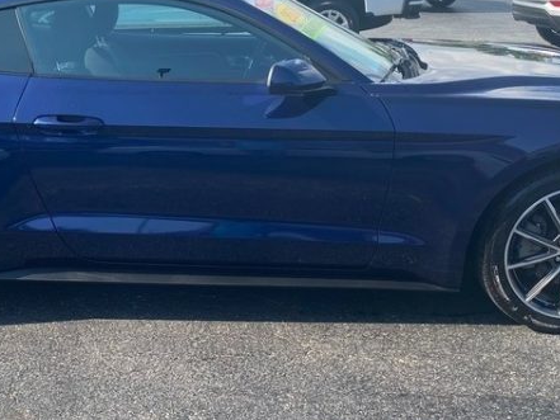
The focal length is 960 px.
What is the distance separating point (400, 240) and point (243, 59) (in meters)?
1.01

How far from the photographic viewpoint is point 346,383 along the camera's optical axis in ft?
12.2

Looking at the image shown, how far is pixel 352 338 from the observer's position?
13.5 ft

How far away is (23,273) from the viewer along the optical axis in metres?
4.09

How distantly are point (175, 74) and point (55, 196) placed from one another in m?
0.72

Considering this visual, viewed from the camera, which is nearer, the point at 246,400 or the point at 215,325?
the point at 246,400

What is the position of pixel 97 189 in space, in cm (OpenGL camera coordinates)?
(-76, 8, -396)

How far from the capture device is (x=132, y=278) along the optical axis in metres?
4.12

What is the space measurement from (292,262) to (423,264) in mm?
546

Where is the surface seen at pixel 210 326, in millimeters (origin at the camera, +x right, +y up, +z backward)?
(-308, -515, -4209)

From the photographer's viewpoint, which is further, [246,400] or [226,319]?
[226,319]

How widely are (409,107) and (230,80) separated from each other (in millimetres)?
746

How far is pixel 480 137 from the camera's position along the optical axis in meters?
3.97

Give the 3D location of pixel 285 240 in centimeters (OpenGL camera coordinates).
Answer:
(2, -13, -402)

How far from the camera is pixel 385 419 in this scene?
3470mm

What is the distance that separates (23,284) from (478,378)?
86.5 inches

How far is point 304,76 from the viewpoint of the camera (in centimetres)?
392

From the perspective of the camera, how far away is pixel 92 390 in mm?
3620

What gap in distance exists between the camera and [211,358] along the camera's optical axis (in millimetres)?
3902

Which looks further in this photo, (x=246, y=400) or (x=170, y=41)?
(x=170, y=41)

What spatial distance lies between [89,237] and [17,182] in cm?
38
